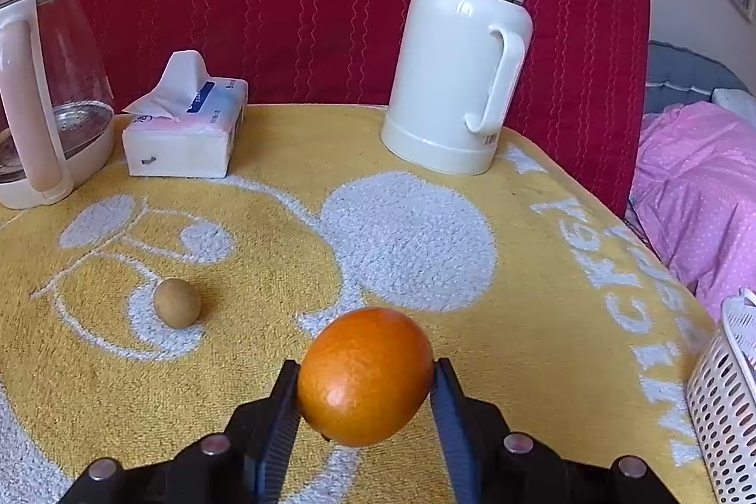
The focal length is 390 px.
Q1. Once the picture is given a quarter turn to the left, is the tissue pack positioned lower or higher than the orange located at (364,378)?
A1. Lower

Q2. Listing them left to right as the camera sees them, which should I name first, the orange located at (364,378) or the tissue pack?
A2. The tissue pack

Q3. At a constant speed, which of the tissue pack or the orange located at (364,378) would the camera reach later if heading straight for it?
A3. The tissue pack

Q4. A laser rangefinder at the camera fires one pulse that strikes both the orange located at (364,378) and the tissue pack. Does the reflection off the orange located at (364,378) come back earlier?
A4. Yes

